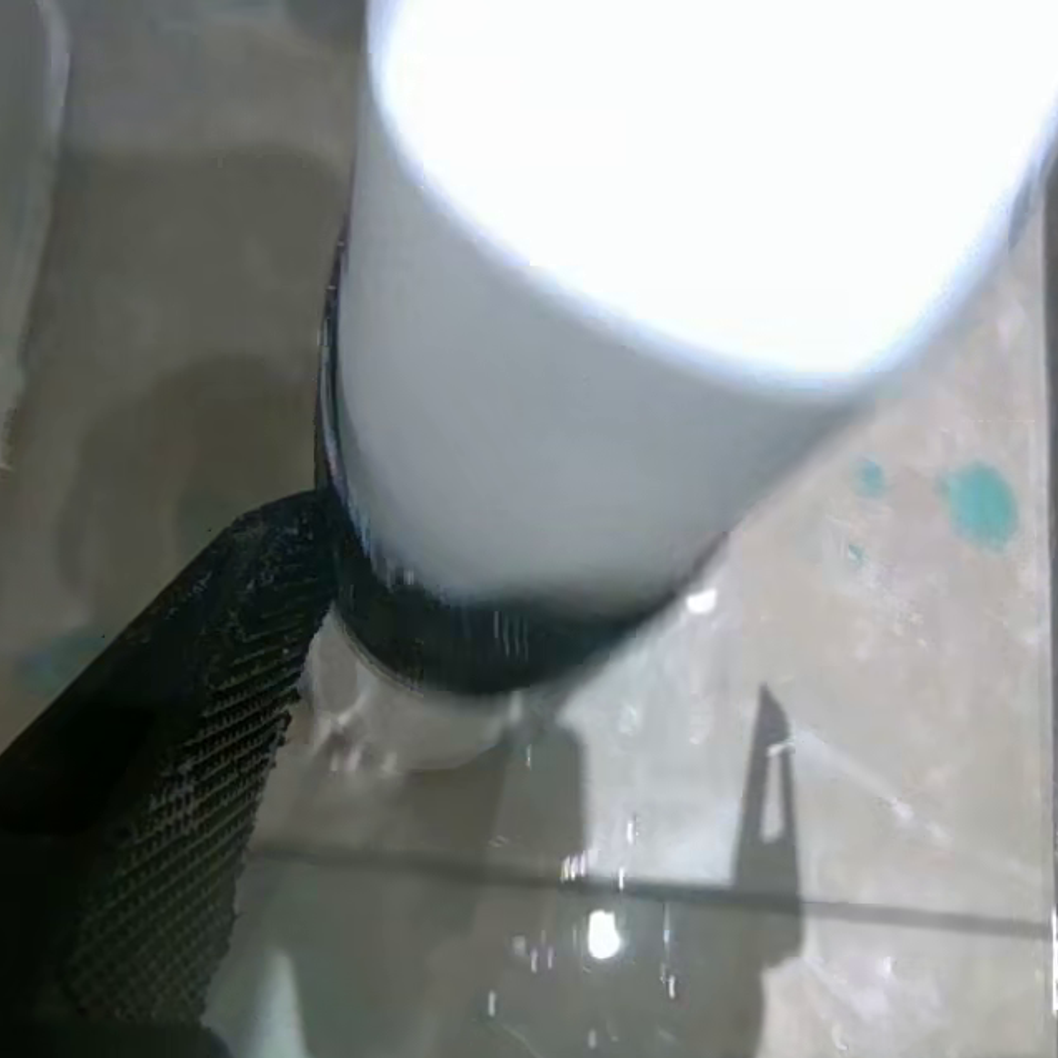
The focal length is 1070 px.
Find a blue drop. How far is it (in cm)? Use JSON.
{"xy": [982, 502], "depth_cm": 35.3}
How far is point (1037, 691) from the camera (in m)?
0.339
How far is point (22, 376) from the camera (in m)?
0.302
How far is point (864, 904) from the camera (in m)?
0.305
